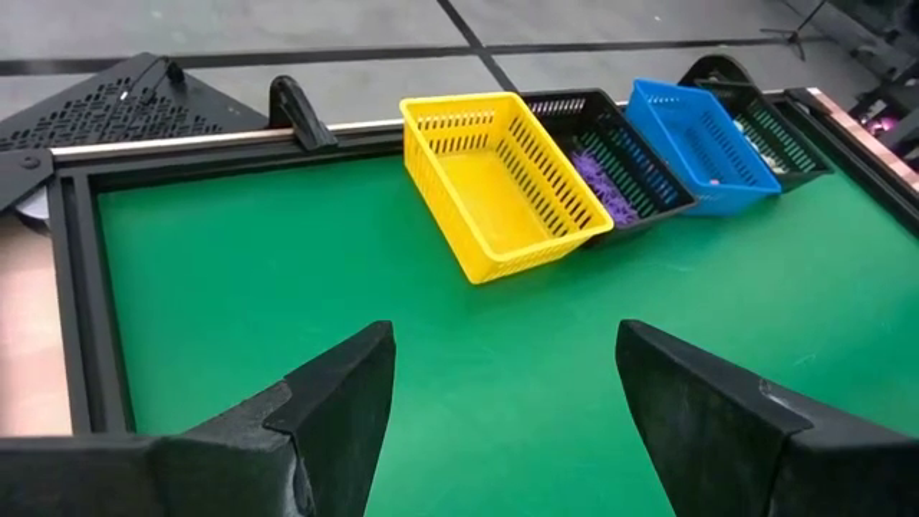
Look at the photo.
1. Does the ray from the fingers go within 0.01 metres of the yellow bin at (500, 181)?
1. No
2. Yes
1.
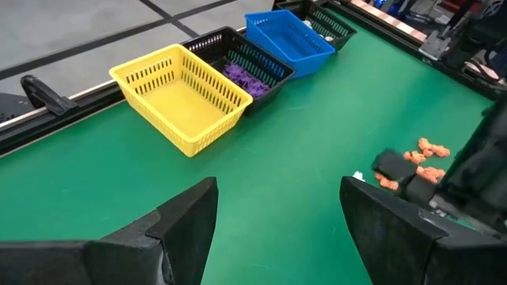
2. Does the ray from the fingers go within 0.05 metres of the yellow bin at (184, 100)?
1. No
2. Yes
1.
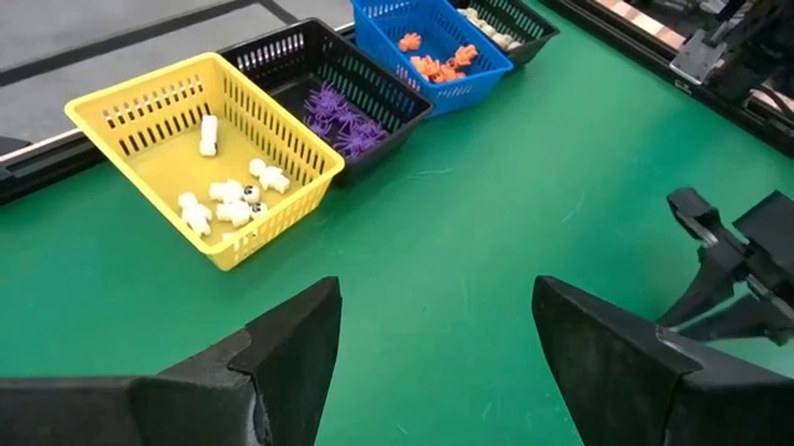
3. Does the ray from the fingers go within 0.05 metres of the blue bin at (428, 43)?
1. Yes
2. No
2.
